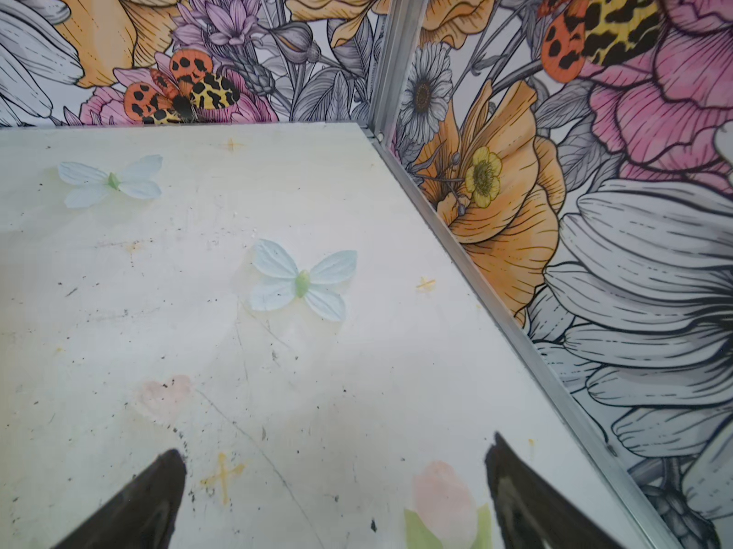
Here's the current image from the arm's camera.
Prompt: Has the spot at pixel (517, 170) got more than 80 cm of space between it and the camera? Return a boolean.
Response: false

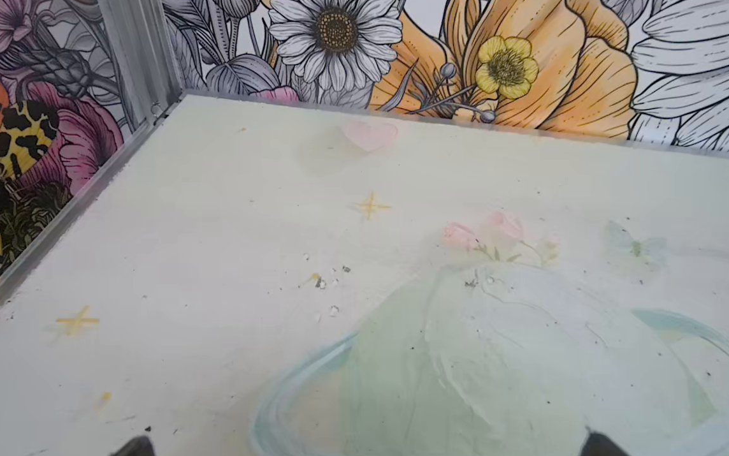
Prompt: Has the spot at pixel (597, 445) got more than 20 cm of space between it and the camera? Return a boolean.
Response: false

